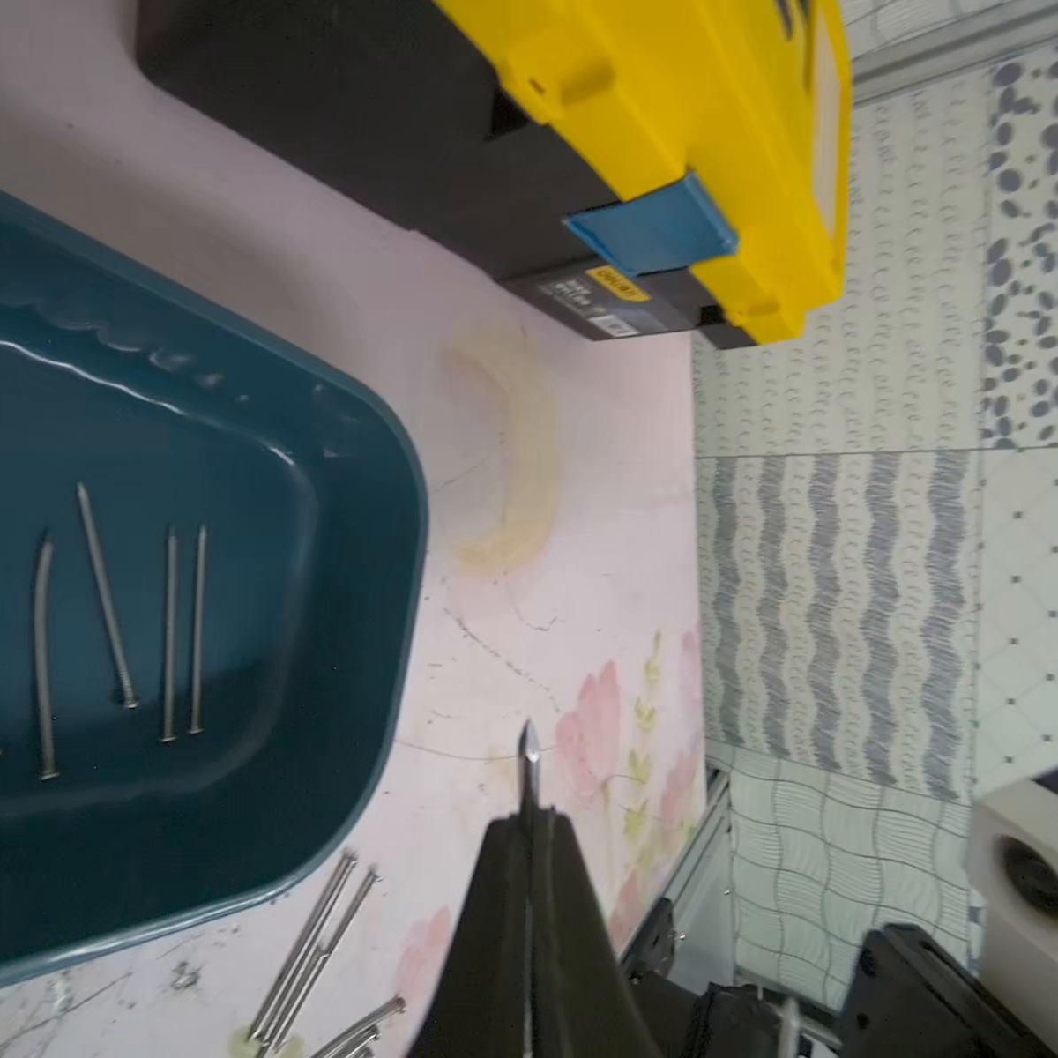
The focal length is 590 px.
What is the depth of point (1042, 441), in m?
0.545
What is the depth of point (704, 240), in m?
0.261
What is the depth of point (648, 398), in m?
0.560
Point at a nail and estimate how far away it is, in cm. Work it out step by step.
Location: (105, 592)
Endpoints: (78, 483), (131, 708)
Size in the image = √((131 − 78)² + (708 − 483)²) = 231 px
Real size ≈ 7.5 cm
Depth = focal length × real size / size in the image = 590 × 7.5 / 231 = 19.2 cm
